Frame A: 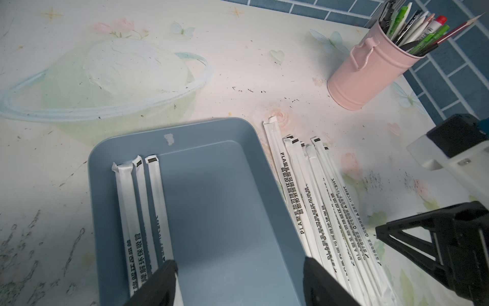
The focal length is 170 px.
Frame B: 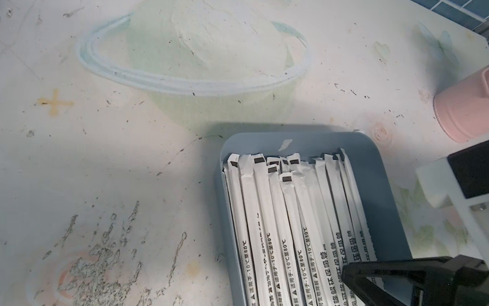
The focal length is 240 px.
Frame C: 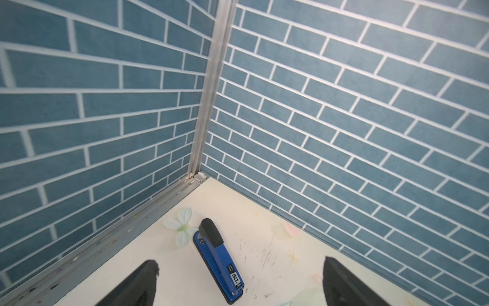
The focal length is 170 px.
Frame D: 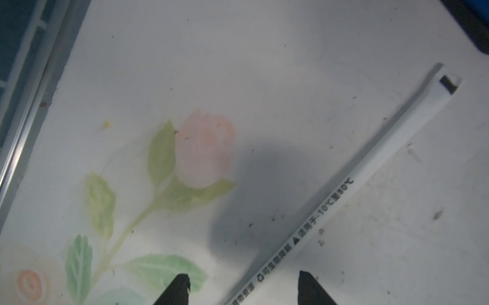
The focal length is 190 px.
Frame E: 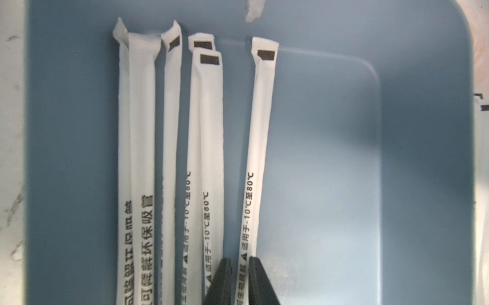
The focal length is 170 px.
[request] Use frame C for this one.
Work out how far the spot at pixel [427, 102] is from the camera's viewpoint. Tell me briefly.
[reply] Depth: 35.9 cm.
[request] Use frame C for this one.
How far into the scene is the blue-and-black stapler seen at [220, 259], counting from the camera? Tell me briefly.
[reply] 33.3 cm or so.
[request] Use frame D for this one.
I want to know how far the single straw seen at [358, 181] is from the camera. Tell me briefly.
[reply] Estimated at 10.8 cm.
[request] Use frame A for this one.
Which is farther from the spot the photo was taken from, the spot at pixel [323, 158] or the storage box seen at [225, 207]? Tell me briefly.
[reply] I'd go with the spot at pixel [323, 158].
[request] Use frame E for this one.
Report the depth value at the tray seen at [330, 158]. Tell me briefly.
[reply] I'd say 11.0 cm.
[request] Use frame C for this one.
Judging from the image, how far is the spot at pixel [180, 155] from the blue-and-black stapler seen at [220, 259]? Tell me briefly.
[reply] Around 33.0 cm.
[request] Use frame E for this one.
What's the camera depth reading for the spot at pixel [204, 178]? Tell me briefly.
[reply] Somewhere near 9.3 cm.
